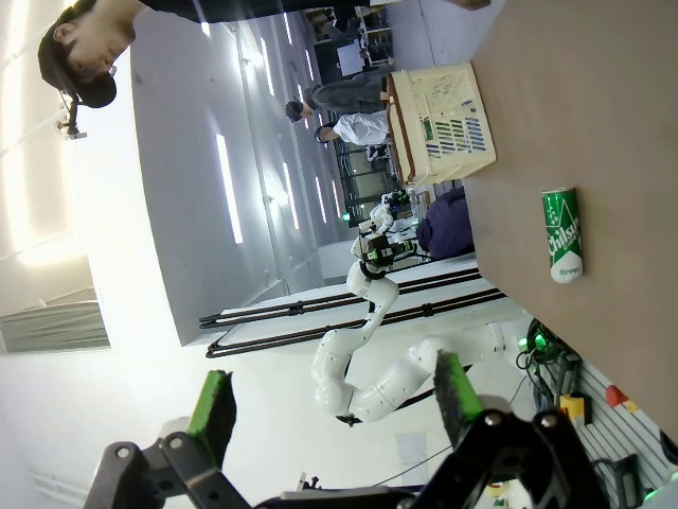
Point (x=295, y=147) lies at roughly 5.48 m from the camera.
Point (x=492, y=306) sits 1.66 m from the camera.
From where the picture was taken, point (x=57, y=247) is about 3.31 m away.
